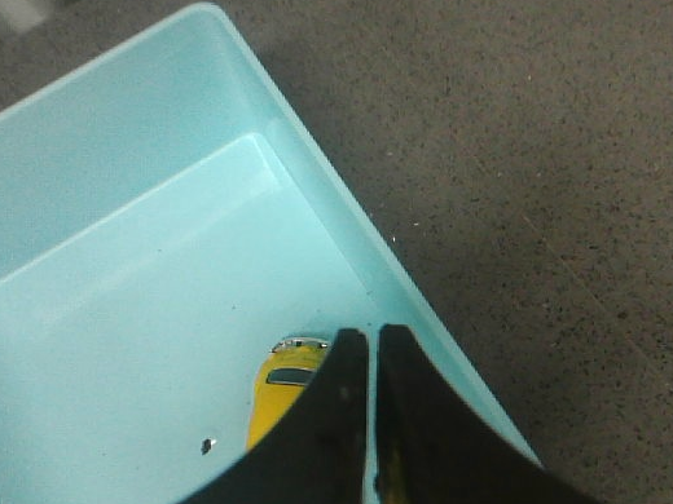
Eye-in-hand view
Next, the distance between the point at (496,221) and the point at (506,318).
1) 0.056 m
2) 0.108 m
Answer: 1
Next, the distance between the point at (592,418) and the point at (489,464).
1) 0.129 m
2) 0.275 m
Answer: 2
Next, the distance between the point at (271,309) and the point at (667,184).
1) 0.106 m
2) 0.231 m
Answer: 2
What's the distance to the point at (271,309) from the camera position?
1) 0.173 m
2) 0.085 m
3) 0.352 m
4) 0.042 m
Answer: 3
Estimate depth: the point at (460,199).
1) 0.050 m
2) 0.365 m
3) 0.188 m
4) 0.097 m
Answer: 2
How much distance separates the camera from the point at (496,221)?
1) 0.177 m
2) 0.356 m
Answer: 2
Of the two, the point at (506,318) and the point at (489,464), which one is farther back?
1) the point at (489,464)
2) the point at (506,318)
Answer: 2
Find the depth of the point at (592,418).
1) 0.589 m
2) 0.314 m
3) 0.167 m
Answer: 2
